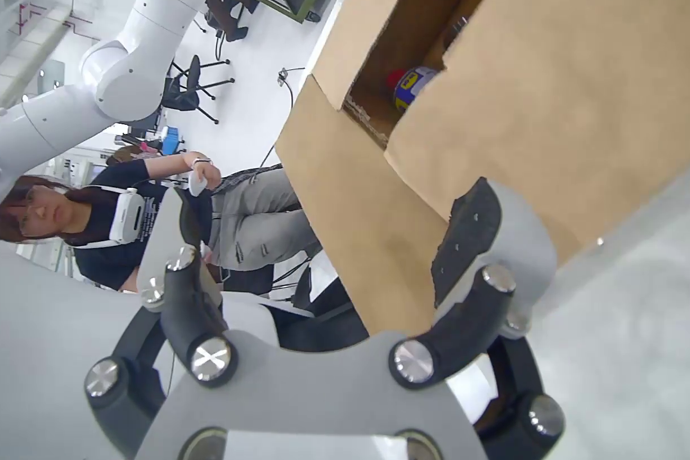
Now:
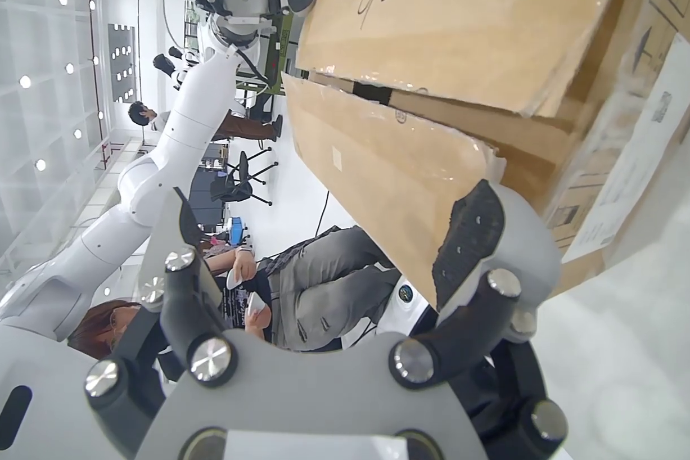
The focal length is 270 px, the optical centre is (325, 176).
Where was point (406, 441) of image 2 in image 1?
on the gripper
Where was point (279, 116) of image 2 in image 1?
[244, 27]
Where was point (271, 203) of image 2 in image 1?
[217, 122]
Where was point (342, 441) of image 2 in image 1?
on the gripper
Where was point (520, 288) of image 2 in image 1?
on the gripper
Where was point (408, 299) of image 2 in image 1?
hidden
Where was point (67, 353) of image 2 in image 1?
out of view
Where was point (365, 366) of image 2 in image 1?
on the gripper
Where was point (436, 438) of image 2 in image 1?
on the gripper
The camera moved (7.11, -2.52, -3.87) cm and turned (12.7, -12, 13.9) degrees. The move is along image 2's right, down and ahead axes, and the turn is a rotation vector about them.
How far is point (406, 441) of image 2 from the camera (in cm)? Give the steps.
Match in image 1: it moves with the camera, so can't triangulate
Depth ≈ 4.7 cm
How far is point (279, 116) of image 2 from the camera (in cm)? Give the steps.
Match in image 1: (244, 27)
Lens distortion: small
Corrected for the turn = (244, 27) rotated by (-12.7, 12, -13.9) degrees = (284, 116)
Disparity in x = 284 - 279 = 5 px, too small to triangulate
Depth ≈ 333.3 cm
